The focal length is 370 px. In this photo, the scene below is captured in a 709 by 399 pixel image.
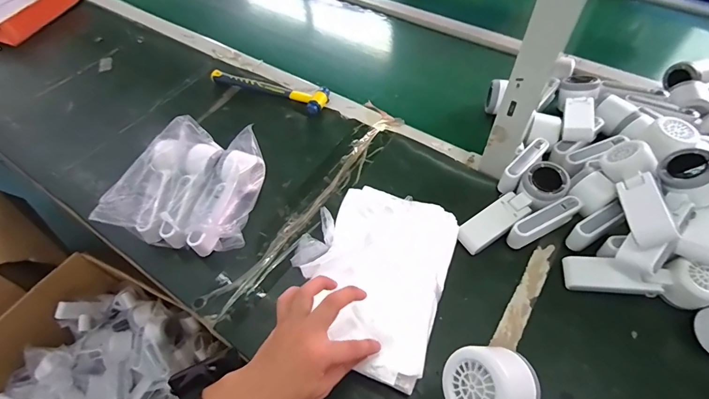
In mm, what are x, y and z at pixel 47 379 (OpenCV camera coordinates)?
(-649, 381, 789)

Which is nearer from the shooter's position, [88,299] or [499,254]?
[499,254]

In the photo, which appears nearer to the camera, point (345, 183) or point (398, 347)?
point (398, 347)

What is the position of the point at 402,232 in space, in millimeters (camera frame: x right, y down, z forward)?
(62, 43, 487)

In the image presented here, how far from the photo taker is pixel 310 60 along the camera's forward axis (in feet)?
8.090

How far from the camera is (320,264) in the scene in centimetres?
45.1

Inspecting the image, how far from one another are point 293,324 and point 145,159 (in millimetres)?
356

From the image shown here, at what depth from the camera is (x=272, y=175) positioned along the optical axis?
24.11 inches

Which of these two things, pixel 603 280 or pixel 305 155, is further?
pixel 305 155

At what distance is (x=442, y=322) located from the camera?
46.5 centimetres

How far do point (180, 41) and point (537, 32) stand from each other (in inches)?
29.79

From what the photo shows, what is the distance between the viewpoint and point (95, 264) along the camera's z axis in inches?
35.92

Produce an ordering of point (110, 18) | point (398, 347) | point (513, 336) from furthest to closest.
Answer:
point (110, 18), point (513, 336), point (398, 347)

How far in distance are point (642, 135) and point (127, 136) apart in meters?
0.851

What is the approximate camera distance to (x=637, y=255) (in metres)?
0.430

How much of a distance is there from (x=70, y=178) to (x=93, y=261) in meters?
0.351

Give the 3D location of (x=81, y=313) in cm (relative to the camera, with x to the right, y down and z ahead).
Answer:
(-67.1, 28.0, 91.9)

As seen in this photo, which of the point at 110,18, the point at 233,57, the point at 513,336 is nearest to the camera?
the point at 513,336

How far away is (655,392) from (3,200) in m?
1.541

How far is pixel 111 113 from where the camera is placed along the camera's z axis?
0.728 m

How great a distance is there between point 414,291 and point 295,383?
0.571ft

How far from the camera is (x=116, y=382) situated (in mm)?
800

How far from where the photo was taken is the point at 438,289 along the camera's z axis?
1.495 ft
